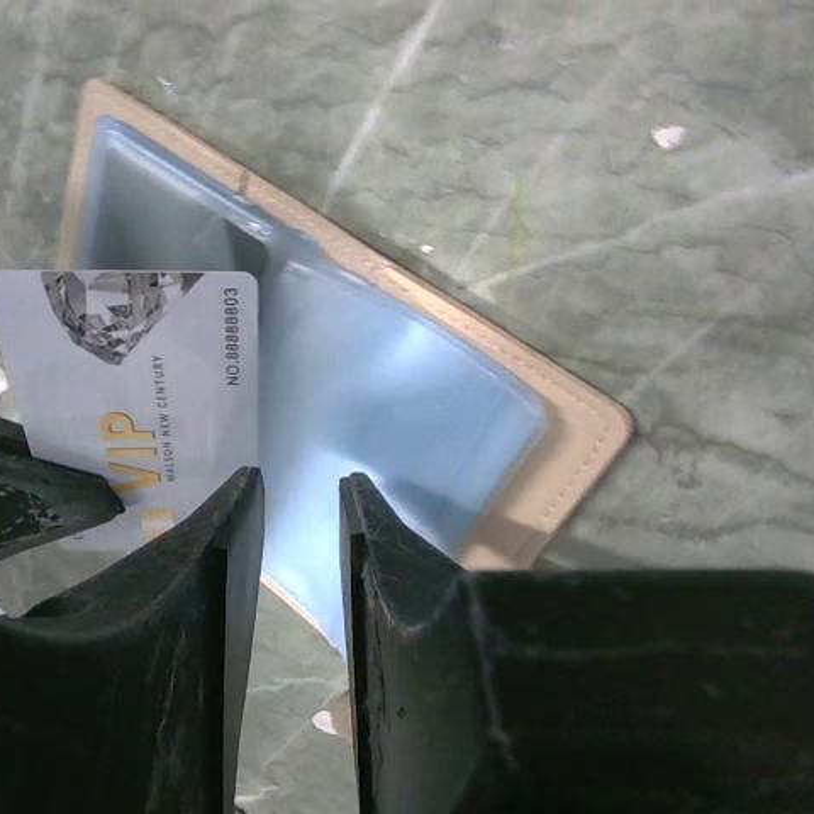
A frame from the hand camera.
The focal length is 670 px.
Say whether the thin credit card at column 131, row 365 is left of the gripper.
yes
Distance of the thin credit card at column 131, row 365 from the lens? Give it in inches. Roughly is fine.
6 inches
